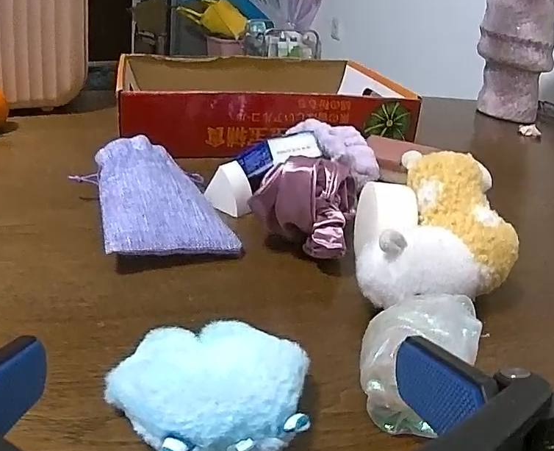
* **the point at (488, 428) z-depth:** 0.081 metres
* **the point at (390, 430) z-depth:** 0.249 metres
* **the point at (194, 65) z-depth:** 0.730 metres
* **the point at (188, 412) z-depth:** 0.210 metres
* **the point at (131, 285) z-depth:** 0.344 metres
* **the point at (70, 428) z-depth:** 0.231 metres
